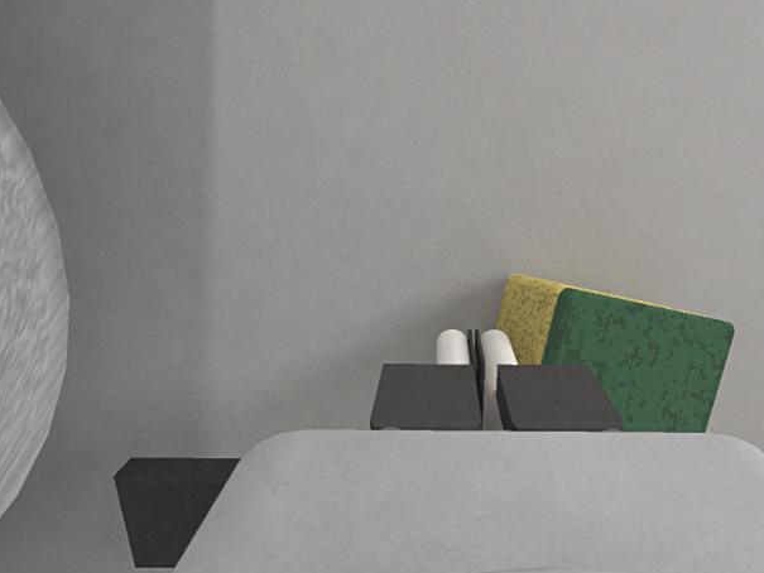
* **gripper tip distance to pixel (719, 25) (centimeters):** 14.0
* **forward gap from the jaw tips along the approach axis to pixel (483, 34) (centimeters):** 2.9
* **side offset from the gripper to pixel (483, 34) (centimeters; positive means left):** -0.3
